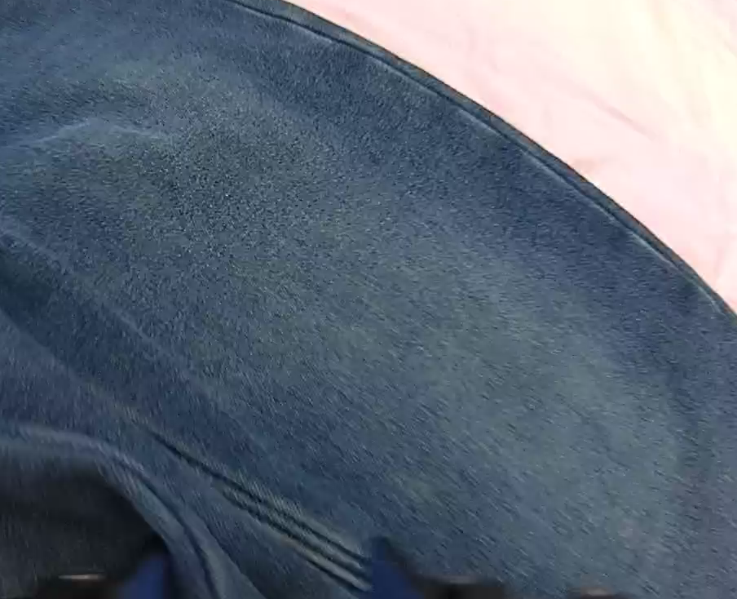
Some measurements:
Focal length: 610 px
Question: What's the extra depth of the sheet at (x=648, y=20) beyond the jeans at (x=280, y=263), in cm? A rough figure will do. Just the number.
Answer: 19

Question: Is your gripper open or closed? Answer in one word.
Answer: open

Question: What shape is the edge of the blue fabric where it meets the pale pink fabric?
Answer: a smooth curve

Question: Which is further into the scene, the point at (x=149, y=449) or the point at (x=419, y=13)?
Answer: point at (x=419, y=13)

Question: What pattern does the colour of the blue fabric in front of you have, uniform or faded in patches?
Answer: faded in patches

